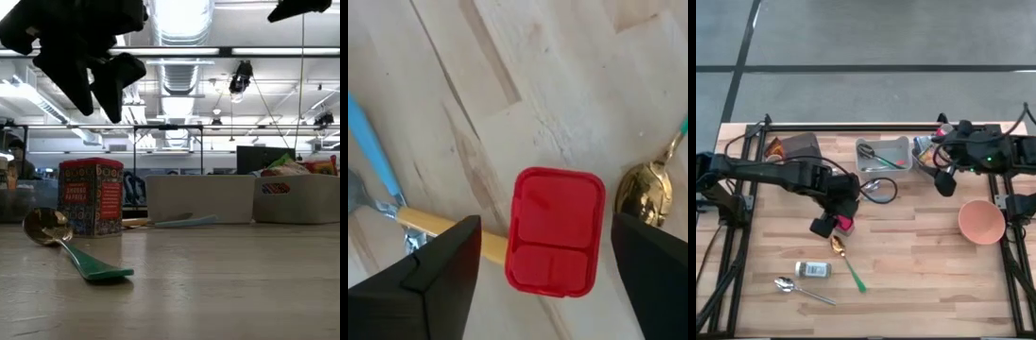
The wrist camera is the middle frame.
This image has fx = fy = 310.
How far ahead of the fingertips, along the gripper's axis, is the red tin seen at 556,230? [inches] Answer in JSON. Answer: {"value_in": 1.6}
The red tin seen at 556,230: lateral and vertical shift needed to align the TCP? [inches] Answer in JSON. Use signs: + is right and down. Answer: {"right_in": 0.3, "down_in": 1.0}
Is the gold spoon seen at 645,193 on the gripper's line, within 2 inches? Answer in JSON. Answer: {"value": false}
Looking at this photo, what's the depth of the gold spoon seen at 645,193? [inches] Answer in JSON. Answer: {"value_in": 8.4}
